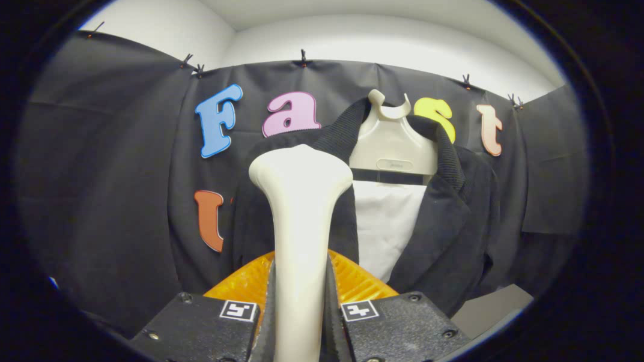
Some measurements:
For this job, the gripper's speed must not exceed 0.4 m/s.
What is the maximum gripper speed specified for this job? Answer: The maximum gripper speed specified for this job is 0.4 m/s.
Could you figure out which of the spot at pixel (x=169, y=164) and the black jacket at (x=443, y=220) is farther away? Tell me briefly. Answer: The spot at pixel (x=169, y=164) is deeper.
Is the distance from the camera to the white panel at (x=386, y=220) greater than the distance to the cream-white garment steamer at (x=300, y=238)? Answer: Yes
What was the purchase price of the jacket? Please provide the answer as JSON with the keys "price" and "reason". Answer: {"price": null, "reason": "The purchase price cannot be determined from the photo."}
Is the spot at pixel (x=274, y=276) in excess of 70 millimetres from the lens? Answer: Yes
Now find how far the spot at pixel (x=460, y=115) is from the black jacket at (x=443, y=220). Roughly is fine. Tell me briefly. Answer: approx 706 millimetres
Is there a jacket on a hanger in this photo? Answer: Yes, a jacket is on a hanger in the photo.
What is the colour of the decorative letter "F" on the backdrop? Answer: Light blue
